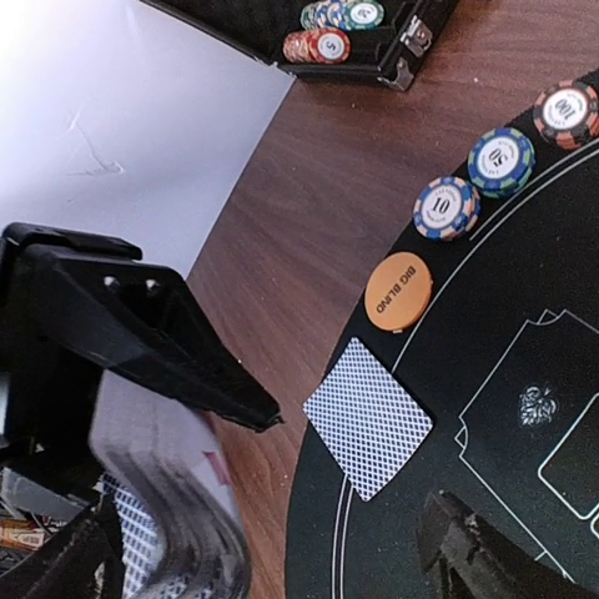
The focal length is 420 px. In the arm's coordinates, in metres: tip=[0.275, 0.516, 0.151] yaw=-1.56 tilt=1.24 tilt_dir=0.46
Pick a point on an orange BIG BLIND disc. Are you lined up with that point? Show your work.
Orange BIG BLIND disc: at (401, 281)
Where the gripper would land, going straight down: (273, 522)
Gap right in the picture ≈ -0.024 m (as if seen from straight overhead; perspective puts the point's pixel right of the landing spot)
Gap up in the picture ≈ 0.138 m
Picture right, in the arm's axes = (cos(yaw), sin(yaw)) = (cos(-1.56), sin(-1.56)) = (0.011, -1.000)
Picture up, in the arm's axes = (-sin(yaw), cos(yaw)) = (1.000, 0.011)
Move = gap right × picture right + gap up × picture up = -0.024 × (0.011, -1.000) + 0.138 × (1.000, 0.011) = (0.138, 0.026) m
Target = tip + move = (0.275, 0.516) + (0.138, 0.026) = (0.413, 0.542) m
Length of the move = √(0.138² + 0.026²) = 0.140 m
Lined up (within 0.02 m)? 0.140 ≥ 0.02, so no
